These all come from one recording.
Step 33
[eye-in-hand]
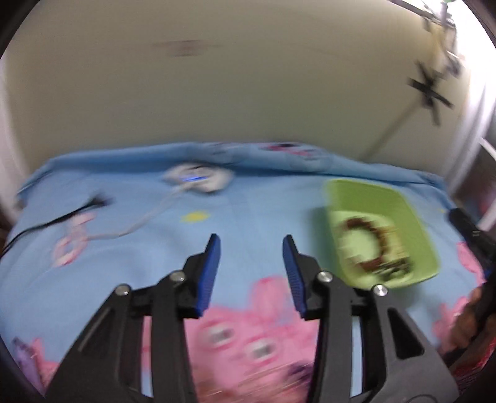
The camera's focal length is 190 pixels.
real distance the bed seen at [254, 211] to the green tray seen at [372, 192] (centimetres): 19.7
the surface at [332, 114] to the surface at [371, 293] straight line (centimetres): 31.2
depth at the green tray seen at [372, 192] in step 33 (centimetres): 26.9
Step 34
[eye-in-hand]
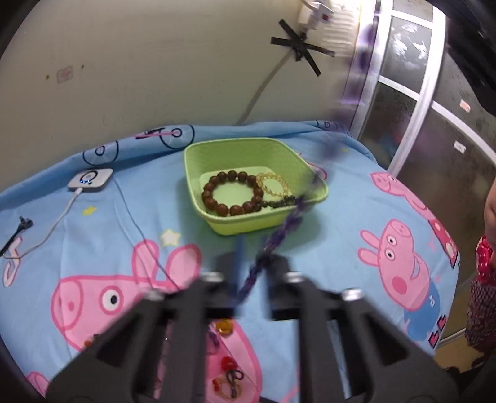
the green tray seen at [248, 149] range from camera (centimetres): 32.5
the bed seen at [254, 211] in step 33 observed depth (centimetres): 26.9
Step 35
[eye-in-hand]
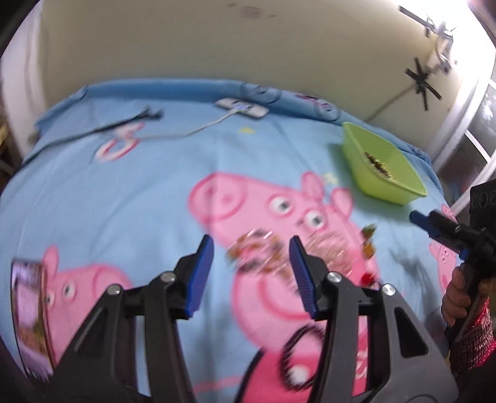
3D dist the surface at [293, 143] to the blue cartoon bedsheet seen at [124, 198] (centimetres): 26.6
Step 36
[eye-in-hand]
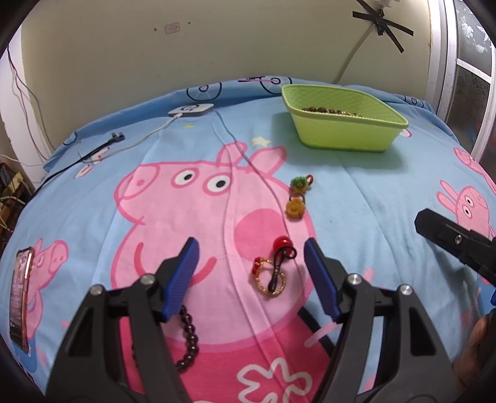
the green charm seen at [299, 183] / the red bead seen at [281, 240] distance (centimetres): 6.5
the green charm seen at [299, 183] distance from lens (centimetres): 17.1
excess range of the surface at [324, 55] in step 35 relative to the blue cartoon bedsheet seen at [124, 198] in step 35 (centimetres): 12.6
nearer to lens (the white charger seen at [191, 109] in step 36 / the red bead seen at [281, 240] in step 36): red bead
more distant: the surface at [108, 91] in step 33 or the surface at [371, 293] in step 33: surface at [108, 91] in step 33
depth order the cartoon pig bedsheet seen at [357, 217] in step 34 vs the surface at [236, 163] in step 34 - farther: surface at [236, 163] in step 34
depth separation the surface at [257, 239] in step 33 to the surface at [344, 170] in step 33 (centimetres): 8.8
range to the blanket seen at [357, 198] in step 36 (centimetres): 16.2
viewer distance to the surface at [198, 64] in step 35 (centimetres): 30.4
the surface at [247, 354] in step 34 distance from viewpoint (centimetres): 12.9
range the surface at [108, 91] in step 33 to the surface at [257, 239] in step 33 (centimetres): 33.2
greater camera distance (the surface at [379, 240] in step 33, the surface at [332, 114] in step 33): surface at [332, 114] in step 33
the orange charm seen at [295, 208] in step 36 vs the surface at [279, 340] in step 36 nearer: surface at [279, 340] in step 36
